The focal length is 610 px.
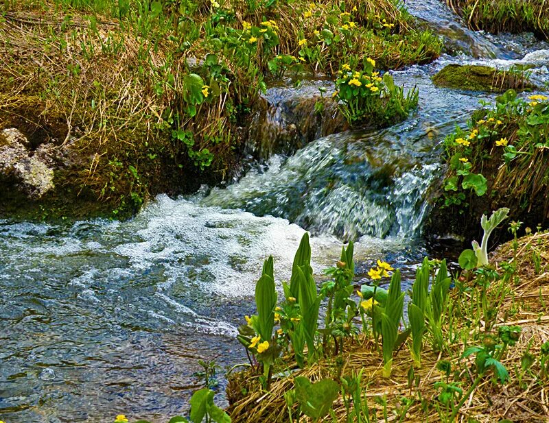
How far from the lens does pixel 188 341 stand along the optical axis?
131 inches

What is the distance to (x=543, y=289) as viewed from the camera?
2984 millimetres

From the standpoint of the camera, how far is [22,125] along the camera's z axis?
5242mm

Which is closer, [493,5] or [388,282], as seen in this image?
[388,282]

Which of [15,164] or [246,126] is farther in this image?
[246,126]

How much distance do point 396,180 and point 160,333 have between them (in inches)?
100

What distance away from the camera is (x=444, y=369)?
7.07 ft

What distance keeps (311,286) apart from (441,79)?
5173 millimetres

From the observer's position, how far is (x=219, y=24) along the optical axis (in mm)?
6773

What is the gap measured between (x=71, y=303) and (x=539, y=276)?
266 centimetres

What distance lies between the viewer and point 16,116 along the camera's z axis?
525cm

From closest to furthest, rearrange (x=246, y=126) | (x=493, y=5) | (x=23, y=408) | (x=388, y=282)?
(x=23, y=408)
(x=388, y=282)
(x=246, y=126)
(x=493, y=5)

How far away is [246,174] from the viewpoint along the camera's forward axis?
6.02 metres

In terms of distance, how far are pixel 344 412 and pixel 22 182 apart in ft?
12.4

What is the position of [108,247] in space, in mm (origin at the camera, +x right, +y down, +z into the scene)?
(-1251, 268, 4605)

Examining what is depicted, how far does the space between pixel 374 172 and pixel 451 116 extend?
44.2 inches

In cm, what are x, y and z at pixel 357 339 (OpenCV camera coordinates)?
(37, 56, 269)

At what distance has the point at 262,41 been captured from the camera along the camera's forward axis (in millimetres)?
6871

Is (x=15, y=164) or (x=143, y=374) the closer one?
(x=143, y=374)

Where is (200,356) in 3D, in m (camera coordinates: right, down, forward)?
(-0.38, 0.75, 3.17)

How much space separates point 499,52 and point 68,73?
6.35 meters

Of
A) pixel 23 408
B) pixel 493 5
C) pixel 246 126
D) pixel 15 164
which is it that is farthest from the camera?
pixel 493 5

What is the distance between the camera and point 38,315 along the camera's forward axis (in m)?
3.52
